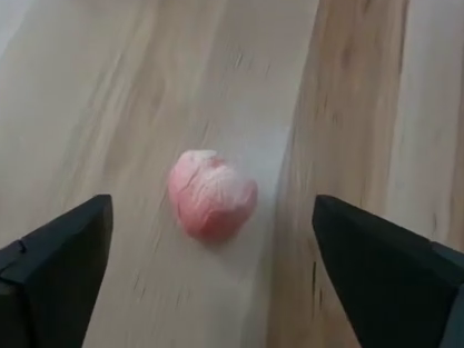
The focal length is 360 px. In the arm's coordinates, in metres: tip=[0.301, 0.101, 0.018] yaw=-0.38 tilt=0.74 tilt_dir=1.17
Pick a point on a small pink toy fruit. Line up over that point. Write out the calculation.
Small pink toy fruit: at (210, 195)
Where the gripper would land: (219, 217)
Error right in the image ≈ -0.003 m
Error up in the image ≈ 0.007 m
Image right, in the arm's axes = (cos(yaw), sin(yaw)) = (cos(-0.38), sin(-0.38)) = (0.929, -0.371)
Image up, in the arm's axes = (-sin(yaw), cos(yaw)) = (0.371, 0.929)
Move = error right × image right + error up × image up = -0.003 × (0.929, -0.371) + 0.007 × (0.371, 0.929) = (0.000, 0.008) m
New position = tip + move = (0.301, 0.101) + (0.000, 0.008) = (0.301, 0.109) m
Length of the move = √(0.000² + 0.008²) = 0.008 m
Already lined up (within 0.02 m)? 0.008 < 0.02, so yes
